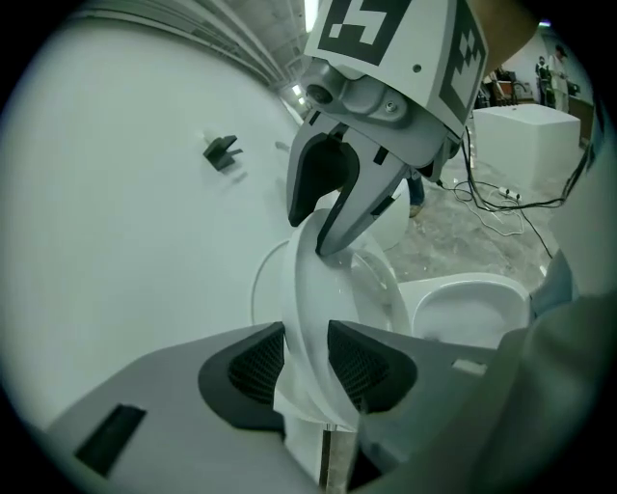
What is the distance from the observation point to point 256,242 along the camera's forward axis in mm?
583

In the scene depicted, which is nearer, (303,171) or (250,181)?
(303,171)

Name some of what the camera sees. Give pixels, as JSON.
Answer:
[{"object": "ceiling strip", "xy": [311, 11]}, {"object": "toilet seat", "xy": [305, 274]}]

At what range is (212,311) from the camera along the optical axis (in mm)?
328

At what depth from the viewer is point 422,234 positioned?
2.969 ft

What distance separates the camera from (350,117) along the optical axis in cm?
7.5

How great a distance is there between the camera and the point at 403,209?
2.686ft

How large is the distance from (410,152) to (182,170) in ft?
1.976

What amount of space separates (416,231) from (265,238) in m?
1.064

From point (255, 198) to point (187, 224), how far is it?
39.1 centimetres

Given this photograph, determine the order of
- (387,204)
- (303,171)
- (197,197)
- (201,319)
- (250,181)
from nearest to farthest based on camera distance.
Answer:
(387,204) → (303,171) → (201,319) → (197,197) → (250,181)

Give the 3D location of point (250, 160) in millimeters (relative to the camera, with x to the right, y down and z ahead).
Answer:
(-336, -513, 745)

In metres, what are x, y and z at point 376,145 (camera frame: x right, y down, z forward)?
(0.042, -0.062, 0.072)

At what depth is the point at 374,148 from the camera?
0.074 m

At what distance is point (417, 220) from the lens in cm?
99.1

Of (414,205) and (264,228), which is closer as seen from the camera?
(264,228)

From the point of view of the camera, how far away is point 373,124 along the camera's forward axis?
0.221ft

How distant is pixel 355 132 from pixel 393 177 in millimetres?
40
